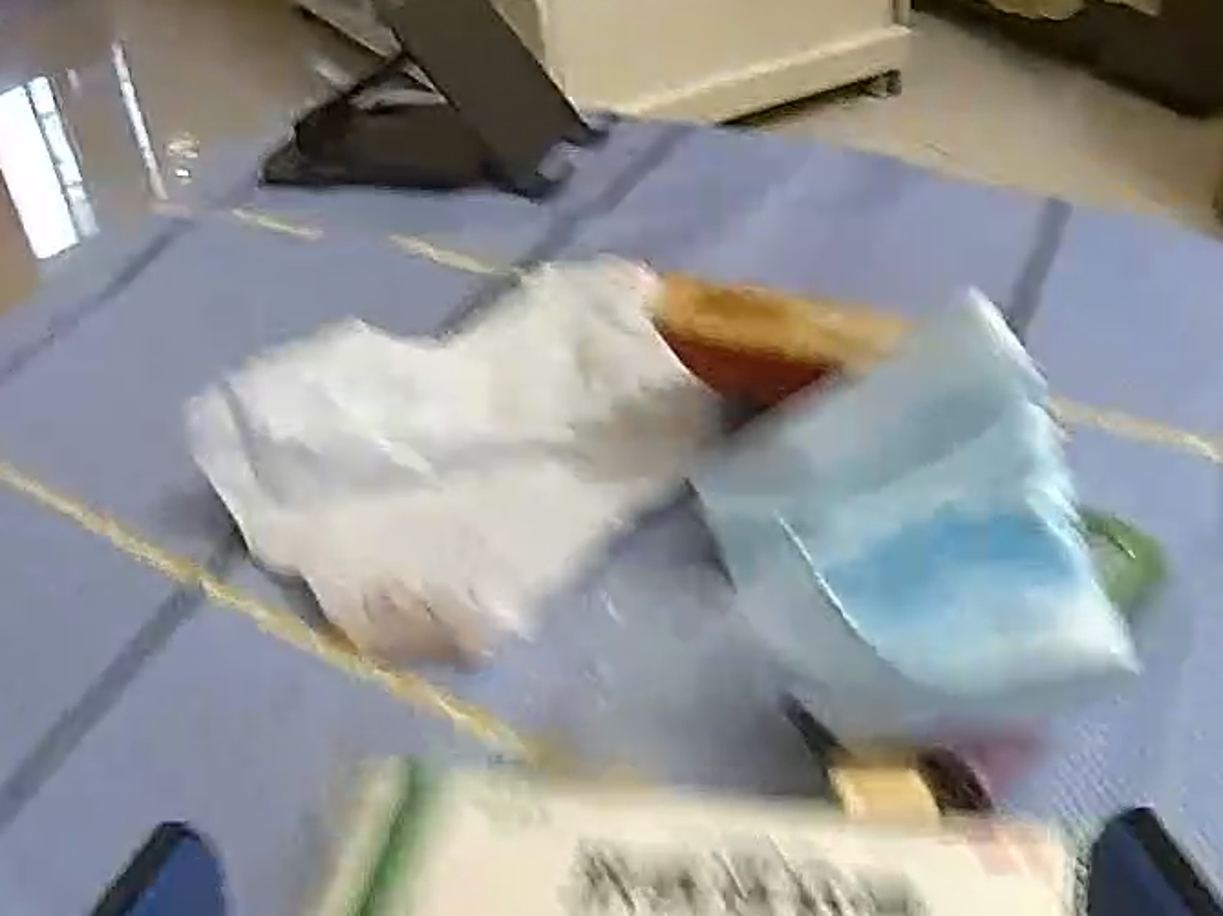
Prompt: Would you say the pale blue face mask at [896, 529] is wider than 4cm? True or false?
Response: true

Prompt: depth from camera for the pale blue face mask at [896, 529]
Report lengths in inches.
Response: Estimated at 8.9in.

